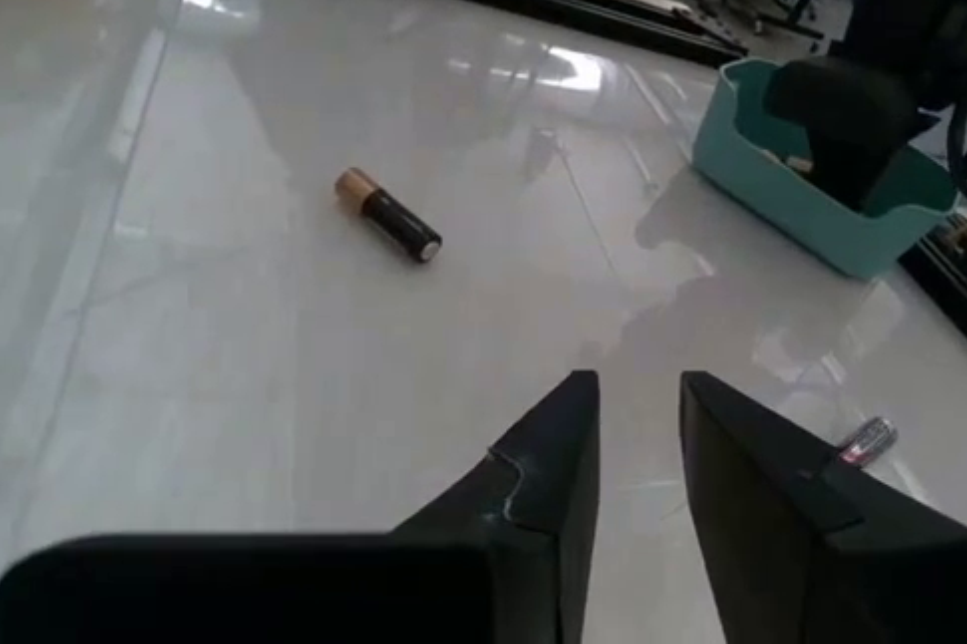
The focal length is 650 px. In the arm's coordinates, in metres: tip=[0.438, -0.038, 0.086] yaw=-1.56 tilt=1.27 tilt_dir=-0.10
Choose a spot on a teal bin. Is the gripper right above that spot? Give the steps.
Teal bin: at (860, 242)
Where the gripper would land: (493, 631)
Offset right in the picture ~ 0.180 m
Offset up in the picture ~ 0.226 m
Picture right, in the arm's axes = (cos(yaw), sin(yaw)) = (cos(-1.56), sin(-1.56)) = (0.011, -1.000)
Picture up, in the arm's axes = (-sin(yaw), cos(yaw)) = (1.000, 0.011)
Move = offset right * picture right + offset up * picture up = 0.180 * (0.011, -1.000) + 0.226 * (1.000, 0.011) = (0.228, -0.178) m
Target = tip + move = (0.438, -0.038) + (0.228, -0.178) = (0.666, -0.216) m
Length of the move = sqrt(0.228**2 + (-0.178)**2) = 0.289 m
Lined up (within 0.02 m)? 0.289 >= 0.02, so no
